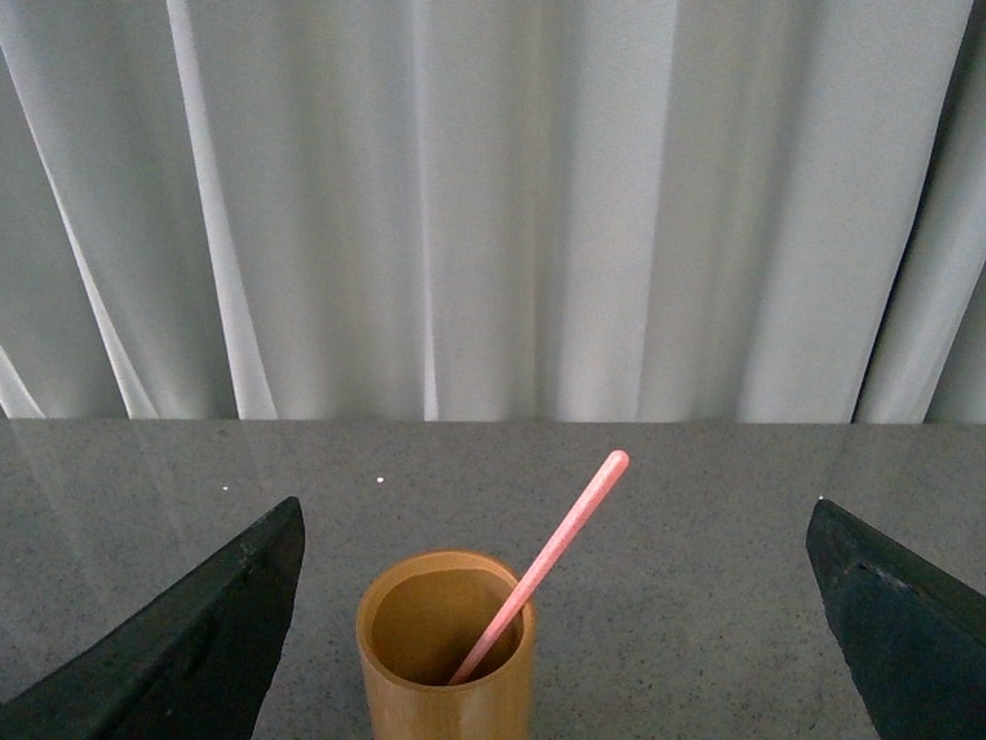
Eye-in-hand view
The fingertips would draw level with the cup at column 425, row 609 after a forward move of 13.8 cm.
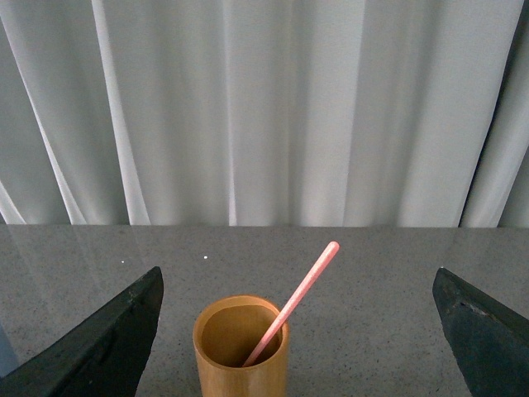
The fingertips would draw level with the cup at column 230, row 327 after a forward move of 13.8 cm.
